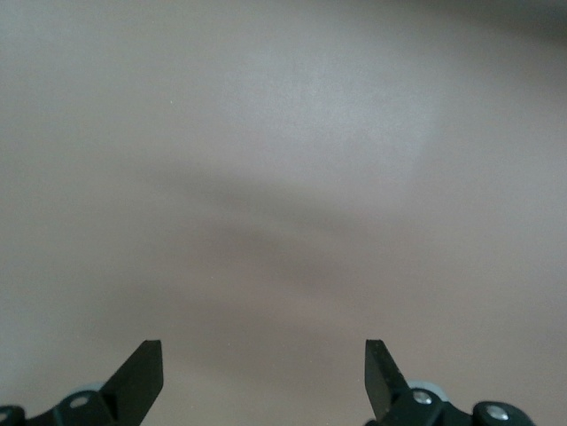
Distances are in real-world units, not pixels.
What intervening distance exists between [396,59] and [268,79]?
0.185 metres

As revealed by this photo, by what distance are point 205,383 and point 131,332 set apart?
0.531 feet

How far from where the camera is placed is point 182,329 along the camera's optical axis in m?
0.596

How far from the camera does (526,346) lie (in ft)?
1.871

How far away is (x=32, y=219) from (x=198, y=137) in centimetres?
31.9

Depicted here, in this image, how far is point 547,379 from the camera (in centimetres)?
58.1

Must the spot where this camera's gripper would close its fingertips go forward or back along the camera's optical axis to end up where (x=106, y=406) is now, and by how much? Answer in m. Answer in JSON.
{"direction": "back", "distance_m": 0.060}

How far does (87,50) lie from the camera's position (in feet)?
1.658

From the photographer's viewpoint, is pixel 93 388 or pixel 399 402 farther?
pixel 93 388

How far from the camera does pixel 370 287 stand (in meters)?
0.562

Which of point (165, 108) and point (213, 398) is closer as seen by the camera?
point (165, 108)

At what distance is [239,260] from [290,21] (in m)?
0.366

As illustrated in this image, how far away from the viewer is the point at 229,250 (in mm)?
561

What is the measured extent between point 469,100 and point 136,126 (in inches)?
19.60

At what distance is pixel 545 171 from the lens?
509mm

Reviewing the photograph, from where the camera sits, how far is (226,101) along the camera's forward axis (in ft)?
1.678

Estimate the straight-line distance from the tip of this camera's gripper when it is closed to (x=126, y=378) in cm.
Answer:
6.5

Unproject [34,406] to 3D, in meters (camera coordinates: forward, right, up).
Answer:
(0.647, -0.476, -0.358)

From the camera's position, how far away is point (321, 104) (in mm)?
505

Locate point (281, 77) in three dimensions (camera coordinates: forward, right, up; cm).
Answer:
(50.0, -0.7, 20.3)

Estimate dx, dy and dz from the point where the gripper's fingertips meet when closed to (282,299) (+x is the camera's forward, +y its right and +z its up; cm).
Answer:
(41.0, 0.3, -7.6)

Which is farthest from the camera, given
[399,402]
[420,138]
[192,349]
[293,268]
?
[192,349]

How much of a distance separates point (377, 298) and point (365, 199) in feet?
0.551

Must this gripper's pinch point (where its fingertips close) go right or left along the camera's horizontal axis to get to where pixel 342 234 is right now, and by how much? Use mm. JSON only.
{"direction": "right", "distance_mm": 99}

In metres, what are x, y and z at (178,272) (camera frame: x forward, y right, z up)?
(0.574, -0.180, -0.094)

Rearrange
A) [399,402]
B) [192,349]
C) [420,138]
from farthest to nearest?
1. [192,349]
2. [420,138]
3. [399,402]

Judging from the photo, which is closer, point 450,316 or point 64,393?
point 450,316
